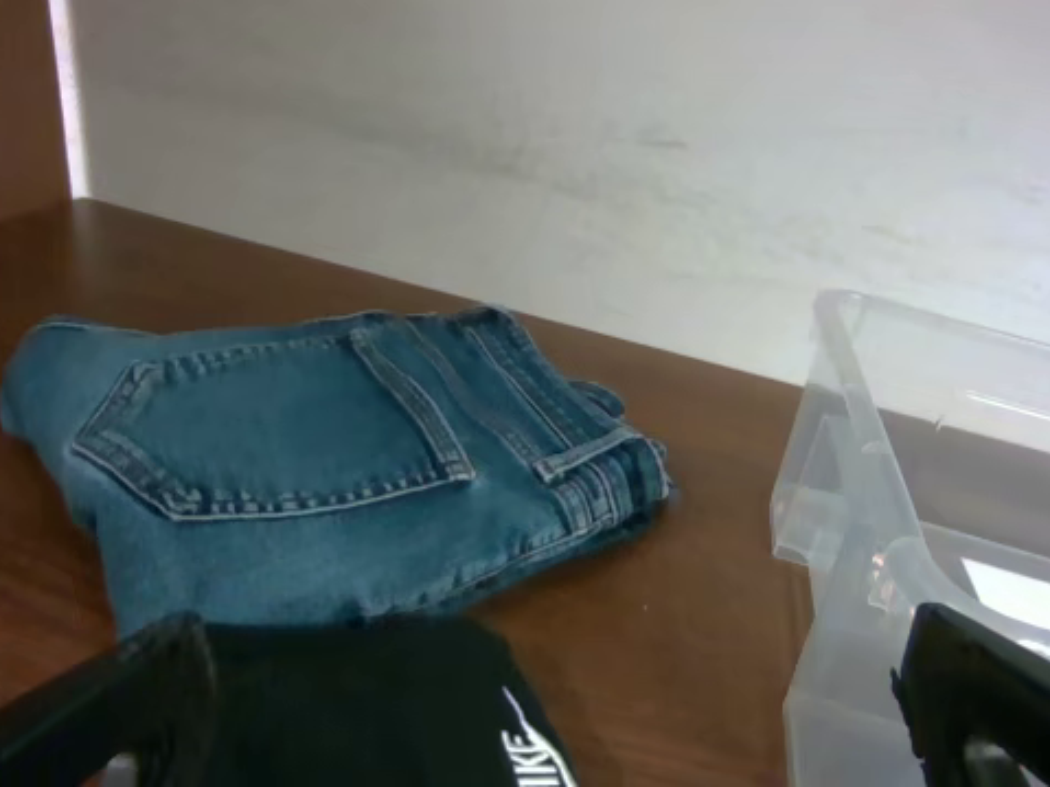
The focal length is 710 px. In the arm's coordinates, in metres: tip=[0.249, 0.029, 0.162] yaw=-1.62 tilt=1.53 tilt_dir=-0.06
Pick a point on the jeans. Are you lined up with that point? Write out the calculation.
Jeans: at (336, 470)
Spot straight below the gripper: below the picture
Error right in the picture ~ -0.076 m
Error up in the picture ~ 0.190 m
Picture right, in the arm's axes = (cos(yaw), sin(yaw)) = (cos(-1.62), sin(-1.62)) = (-0.049, -0.999)
Picture up, in the arm's axes = (-sin(yaw), cos(yaw)) = (0.999, -0.049)
Move = error right * picture right + error up * picture up = -0.076 * (-0.049, -0.999) + 0.190 * (0.999, -0.049) = (0.194, 0.067) m
New position = tip + move = (0.249, 0.029) + (0.194, 0.067) = (0.443, 0.096) m
Length of the move = sqrt(0.194**2 + 0.067**2) = 0.205 m
Lined up (within 0.02 m)? 0.205 >= 0.02, so no
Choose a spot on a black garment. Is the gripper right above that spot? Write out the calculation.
Black garment: at (395, 702)
Spot straight below the gripper: below the picture
Error right in the picture ~ -0.029 m
Error up in the picture ~ 0.097 m
Picture right, in the arm's axes = (cos(yaw), sin(yaw)) = (cos(-1.62), sin(-1.62)) = (-0.049, -0.999)
Picture up, in the arm's axes = (-sin(yaw), cos(yaw)) = (0.999, -0.049)
Move = error right * picture right + error up * picture up = -0.029 * (-0.049, -0.999) + 0.097 * (0.999, -0.049) = (0.098, 0.024) m
New position = tip + move = (0.249, 0.029) + (0.098, 0.024) = (0.347, 0.053) m
Length of the move = sqrt(0.098**2 + 0.024**2) = 0.101 m
Lined up (within 0.02 m)? 0.101 >= 0.02, so no
